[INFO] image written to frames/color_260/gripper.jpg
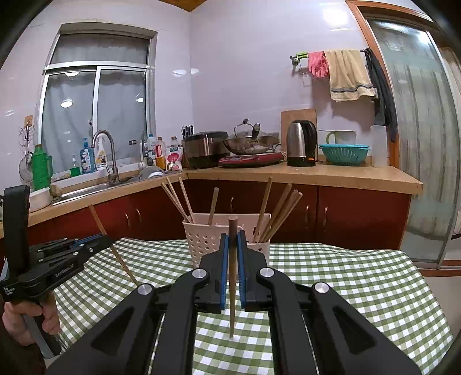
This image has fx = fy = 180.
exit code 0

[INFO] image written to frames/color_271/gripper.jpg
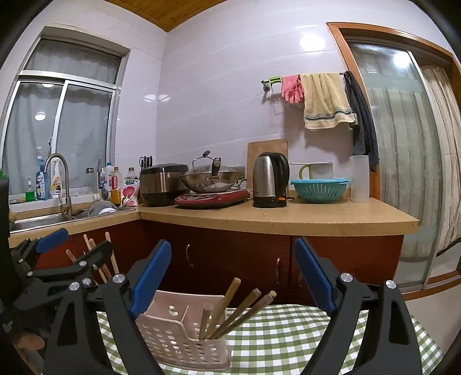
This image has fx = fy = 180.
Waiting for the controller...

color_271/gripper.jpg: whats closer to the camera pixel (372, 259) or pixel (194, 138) pixel (372, 259)
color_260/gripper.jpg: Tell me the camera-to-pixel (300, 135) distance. 31 inches
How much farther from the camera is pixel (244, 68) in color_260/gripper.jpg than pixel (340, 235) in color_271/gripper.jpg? 31 inches
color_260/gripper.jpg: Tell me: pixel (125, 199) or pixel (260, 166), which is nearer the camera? pixel (125, 199)
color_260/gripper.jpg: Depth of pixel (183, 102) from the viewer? 63 inches
